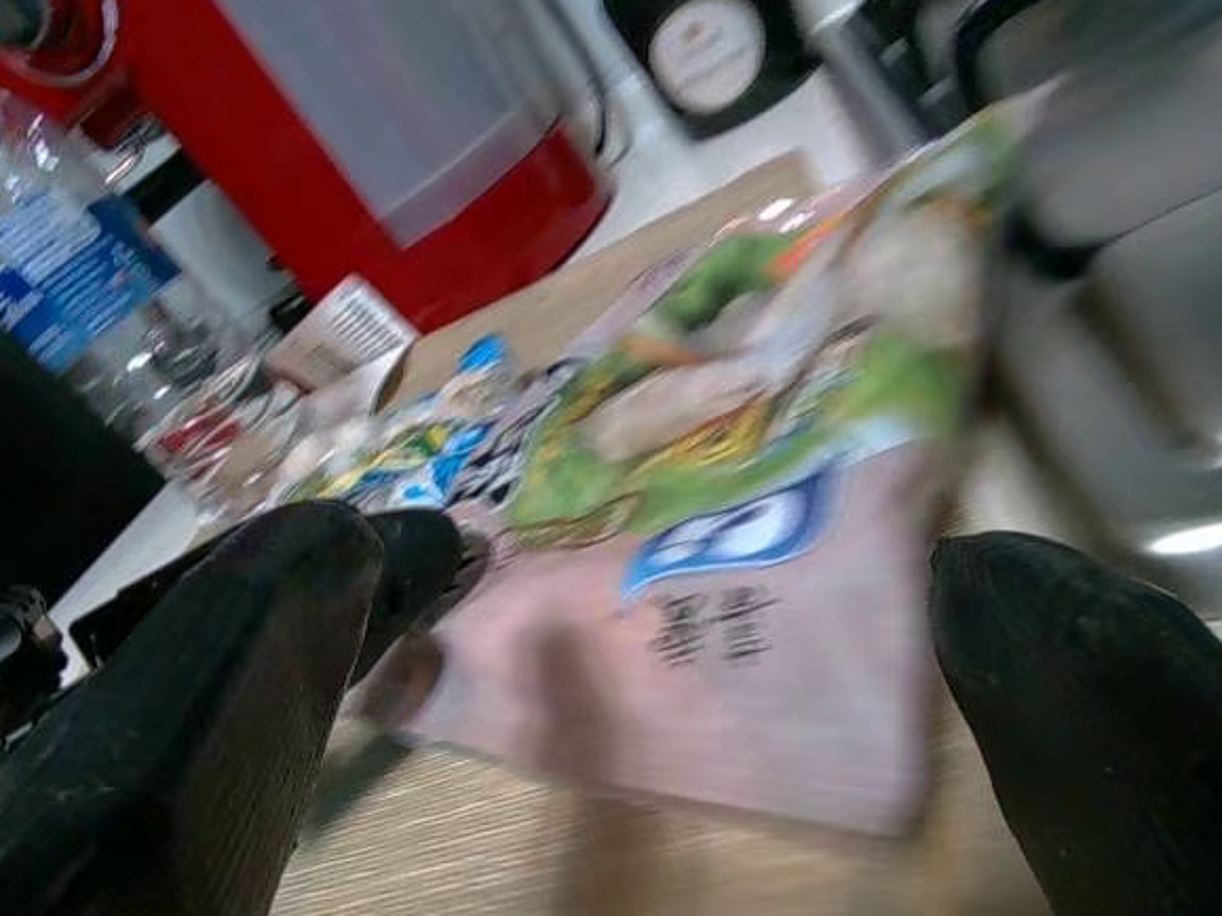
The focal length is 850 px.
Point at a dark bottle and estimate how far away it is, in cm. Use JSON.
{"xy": [720, 49], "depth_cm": 43.7}
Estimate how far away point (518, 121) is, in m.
0.434
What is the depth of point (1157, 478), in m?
0.111
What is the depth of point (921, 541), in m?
0.109
